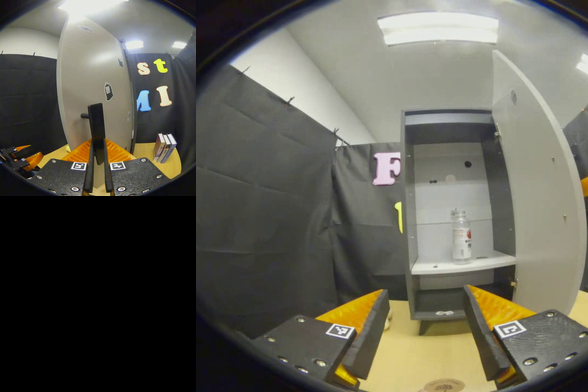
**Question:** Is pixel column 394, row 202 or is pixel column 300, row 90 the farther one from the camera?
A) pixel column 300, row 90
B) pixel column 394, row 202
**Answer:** A)

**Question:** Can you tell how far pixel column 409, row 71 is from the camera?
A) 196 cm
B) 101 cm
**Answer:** A)

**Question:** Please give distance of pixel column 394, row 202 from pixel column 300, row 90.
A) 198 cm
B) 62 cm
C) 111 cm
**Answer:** A)

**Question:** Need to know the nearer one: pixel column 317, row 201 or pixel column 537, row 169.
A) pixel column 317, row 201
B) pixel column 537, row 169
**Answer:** B)

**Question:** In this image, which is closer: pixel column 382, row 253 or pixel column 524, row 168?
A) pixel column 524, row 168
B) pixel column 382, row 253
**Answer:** A)

